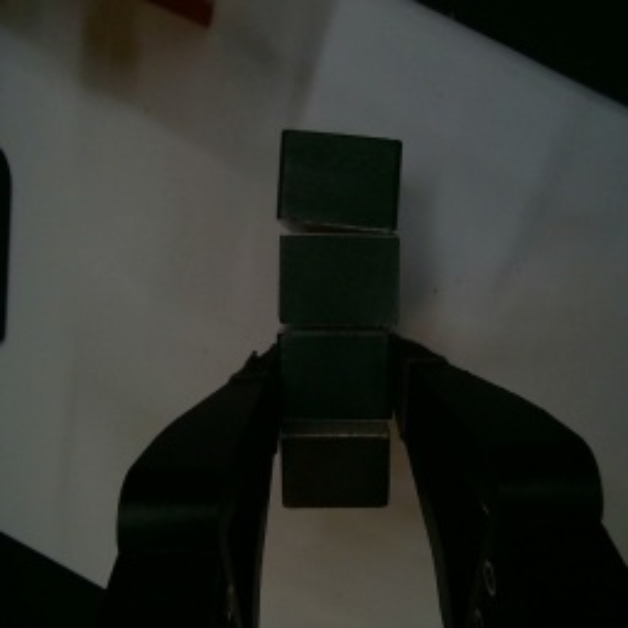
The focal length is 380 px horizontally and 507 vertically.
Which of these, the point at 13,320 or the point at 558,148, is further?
the point at 13,320

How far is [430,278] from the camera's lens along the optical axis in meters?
0.164

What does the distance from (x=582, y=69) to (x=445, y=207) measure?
5.7 centimetres

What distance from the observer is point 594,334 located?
155 millimetres

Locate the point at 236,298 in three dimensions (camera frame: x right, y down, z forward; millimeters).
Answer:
(-38, -6, 184)

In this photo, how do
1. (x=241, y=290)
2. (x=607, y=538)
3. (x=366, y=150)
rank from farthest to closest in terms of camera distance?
(x=241, y=290) > (x=366, y=150) > (x=607, y=538)

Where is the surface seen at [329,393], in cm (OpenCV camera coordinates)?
(0.4, 1.8, 11.8)

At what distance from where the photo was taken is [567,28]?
133 millimetres

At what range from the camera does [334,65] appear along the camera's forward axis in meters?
0.152

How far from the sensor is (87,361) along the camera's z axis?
0.210m

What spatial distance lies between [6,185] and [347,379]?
19.8 centimetres

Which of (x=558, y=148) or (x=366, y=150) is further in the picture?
(x=558, y=148)

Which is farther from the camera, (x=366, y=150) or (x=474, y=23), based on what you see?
(x=474, y=23)

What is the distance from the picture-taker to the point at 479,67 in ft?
0.466

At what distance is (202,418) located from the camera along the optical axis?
0.090 metres

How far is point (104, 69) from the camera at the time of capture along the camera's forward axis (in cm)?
17.3

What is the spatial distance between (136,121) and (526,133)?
166 mm

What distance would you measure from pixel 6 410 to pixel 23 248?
80mm

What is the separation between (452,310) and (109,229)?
0.549ft

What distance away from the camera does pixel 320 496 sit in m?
0.120

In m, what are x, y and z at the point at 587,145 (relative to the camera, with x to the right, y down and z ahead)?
(0.101, -0.047, 0.141)

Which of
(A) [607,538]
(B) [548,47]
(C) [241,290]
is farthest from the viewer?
(C) [241,290]

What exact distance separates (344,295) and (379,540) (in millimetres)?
120
